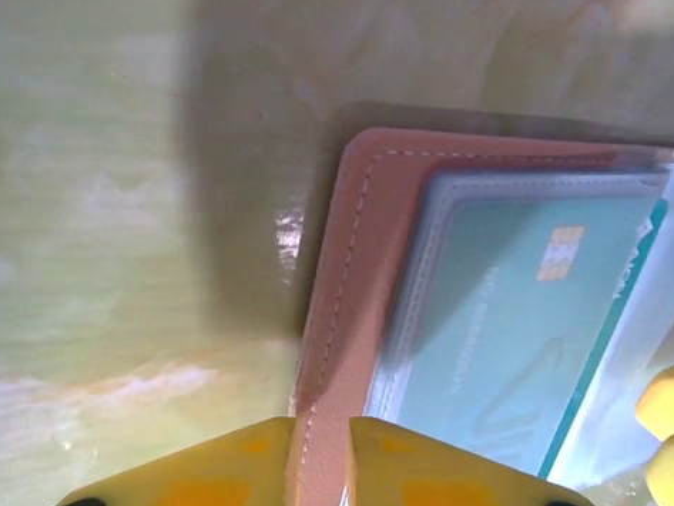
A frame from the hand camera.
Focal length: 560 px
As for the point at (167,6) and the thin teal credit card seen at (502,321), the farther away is the thin teal credit card seen at (502,321).
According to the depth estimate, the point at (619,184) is 106 mm from the camera.
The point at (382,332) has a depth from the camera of 98 mm.
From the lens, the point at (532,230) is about 99 mm away.
